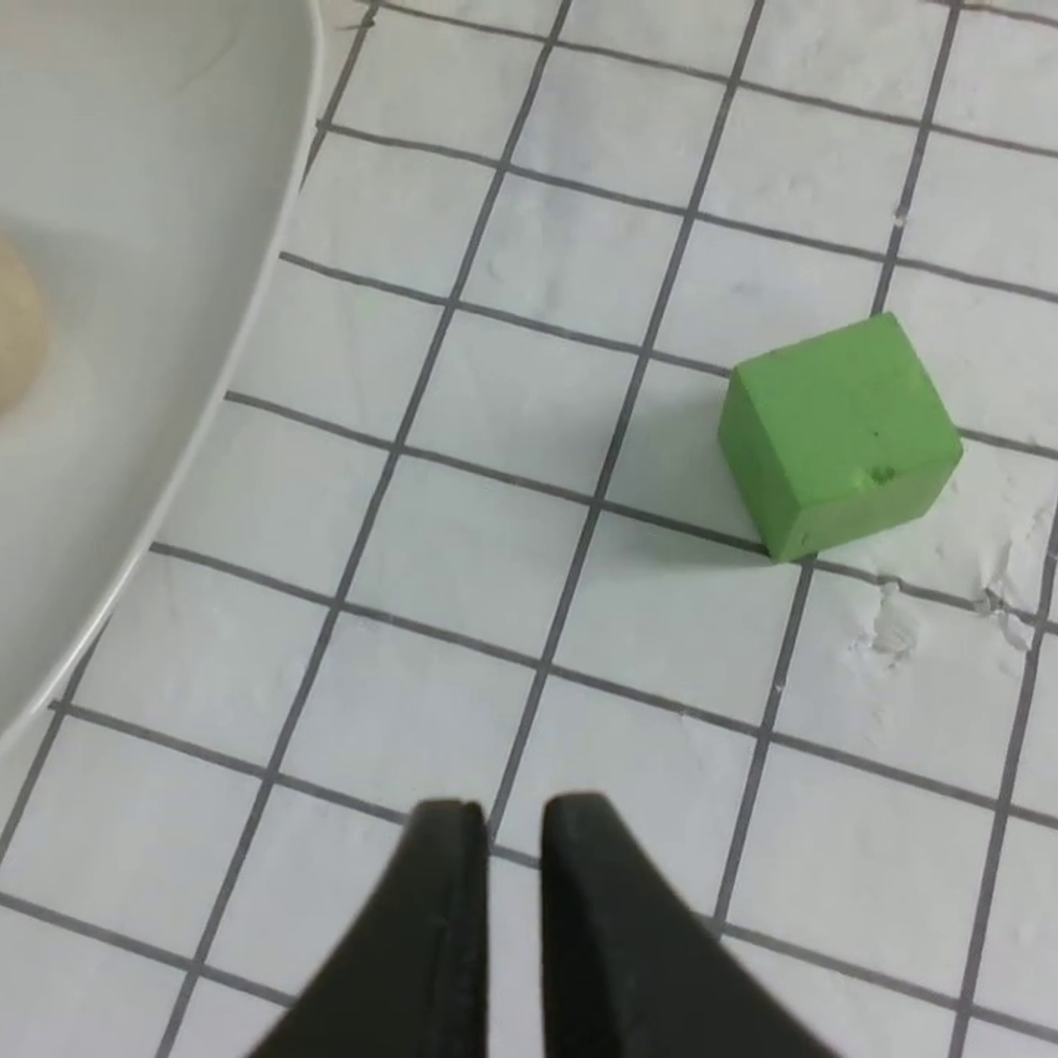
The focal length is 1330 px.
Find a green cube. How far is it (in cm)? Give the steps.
Position in the image: (838, 435)
Edges: (735, 475), (939, 399)
Size in the image = sqrt((939 - 735)^2 + (475 - 399)^2) = 218 px
Physical size: about 4.5 cm
Depth = focal length * physical size / size in the image = 1330 * 4.5 / 218 = 27.5 cm
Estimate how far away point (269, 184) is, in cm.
31.7
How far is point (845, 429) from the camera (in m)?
0.263
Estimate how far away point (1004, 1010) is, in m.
0.256
